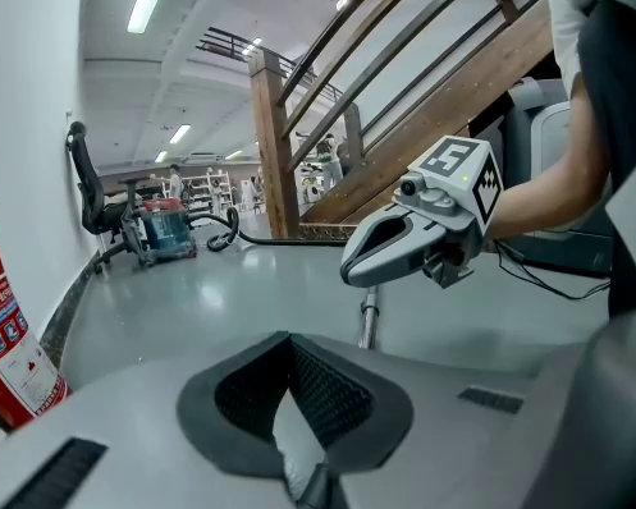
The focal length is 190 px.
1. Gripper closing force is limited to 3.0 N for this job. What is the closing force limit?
3.0 N
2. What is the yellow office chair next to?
The chair is black, and it's by a white wall.
3. is the wand at pixel 366,325 nearer to camera compared to the surface at 188,170
Format: JSON
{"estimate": true}
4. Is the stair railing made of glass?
No, the railing is made of brown beams and bars.
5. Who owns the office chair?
I can't tell from the photo who owns the chair.
